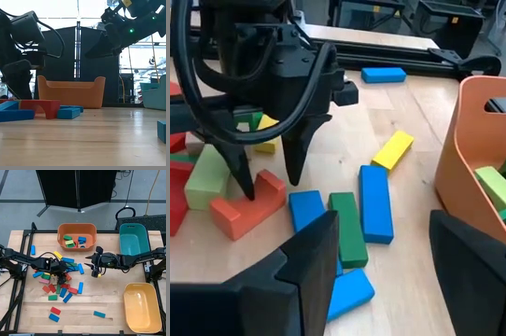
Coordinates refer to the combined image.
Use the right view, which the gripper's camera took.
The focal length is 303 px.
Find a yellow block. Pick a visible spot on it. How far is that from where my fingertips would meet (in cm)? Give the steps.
Where the fingertips would meet: at (385, 221), depth ≈ 10.9 cm
Yellow block: at (392, 148), depth ≈ 36.1 cm
Ahead = object depth − fingertip depth = 36.1 − 10.9 = 25.2 cm
Right of the fingertips ≈ 3.3 cm
Down from the fingertips ≈ -4.3 cm
Distance = √(ahead² + right² + down²) = √(25.2² + 3.3² + (-4.3)²) = 25.8 cm
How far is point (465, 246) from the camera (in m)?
0.076
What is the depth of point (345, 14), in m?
1.933
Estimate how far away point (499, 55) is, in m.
2.865
